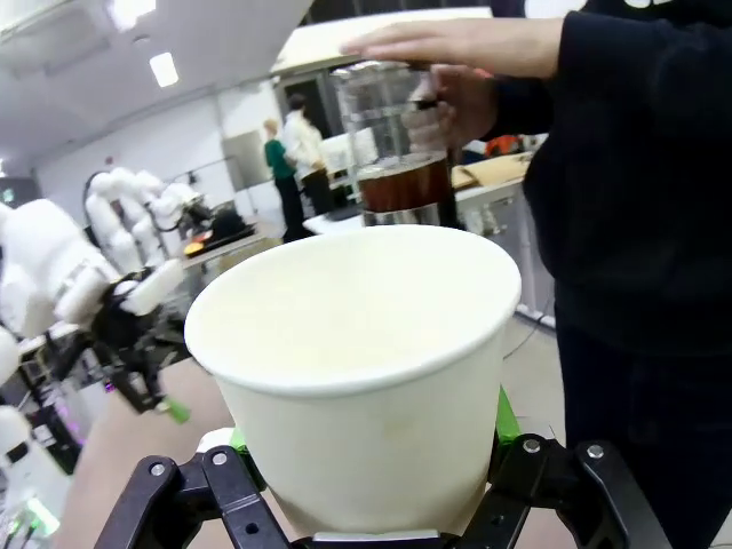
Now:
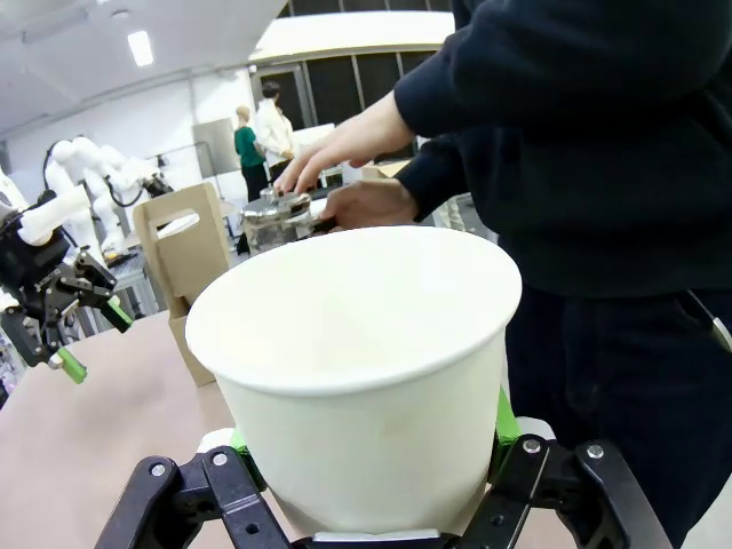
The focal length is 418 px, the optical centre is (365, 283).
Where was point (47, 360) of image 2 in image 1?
[153, 408]
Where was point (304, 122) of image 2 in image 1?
[331, 130]
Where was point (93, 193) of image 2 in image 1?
[131, 219]
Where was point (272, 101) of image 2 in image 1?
[300, 112]
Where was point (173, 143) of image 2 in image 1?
[202, 159]
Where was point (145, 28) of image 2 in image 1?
[168, 49]
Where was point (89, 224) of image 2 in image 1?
[133, 250]
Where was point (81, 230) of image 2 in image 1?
[126, 255]
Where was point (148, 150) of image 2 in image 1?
[178, 168]
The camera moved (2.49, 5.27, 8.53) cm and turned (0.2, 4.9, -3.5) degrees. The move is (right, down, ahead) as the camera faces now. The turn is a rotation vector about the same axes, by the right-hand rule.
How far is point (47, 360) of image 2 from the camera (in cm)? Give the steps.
Match in image 1: (153, 408)
Lens distortion: too large to triangulate
Depth ≈ 31.5 cm
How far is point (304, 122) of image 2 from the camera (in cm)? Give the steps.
Match in image 1: (331, 130)
Lens distortion: too large to triangulate
Depth ≈ 615.7 cm
